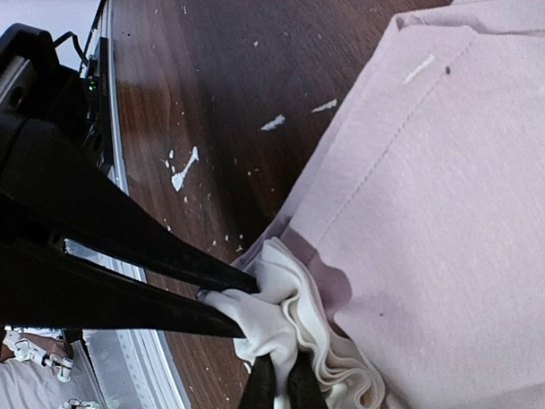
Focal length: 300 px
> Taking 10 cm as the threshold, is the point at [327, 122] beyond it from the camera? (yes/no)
No.
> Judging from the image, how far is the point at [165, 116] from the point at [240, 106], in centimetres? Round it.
They're about 7 cm apart.
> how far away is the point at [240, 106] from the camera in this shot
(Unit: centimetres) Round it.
It's 12 cm away.
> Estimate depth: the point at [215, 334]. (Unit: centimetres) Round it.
It's about 9 cm away.
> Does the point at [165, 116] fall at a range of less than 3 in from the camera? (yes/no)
No.
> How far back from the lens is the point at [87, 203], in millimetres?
Looks like 63 mm.
